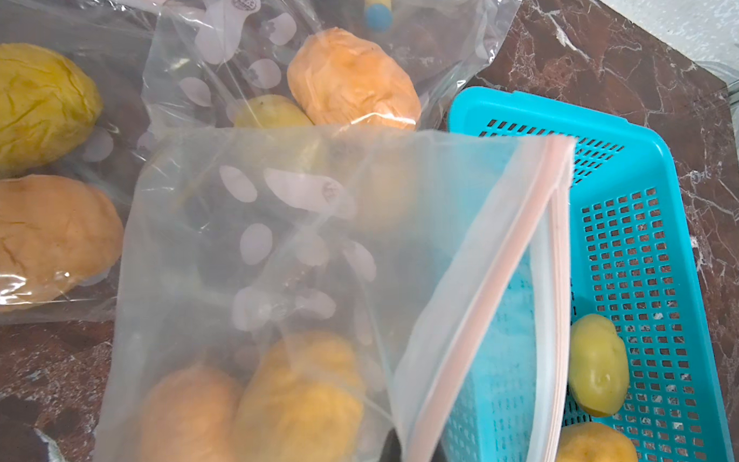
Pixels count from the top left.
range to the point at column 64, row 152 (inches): 10
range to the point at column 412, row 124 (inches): 10
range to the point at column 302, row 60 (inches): 9
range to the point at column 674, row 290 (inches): 12
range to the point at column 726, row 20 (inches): 21
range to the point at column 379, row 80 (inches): 9
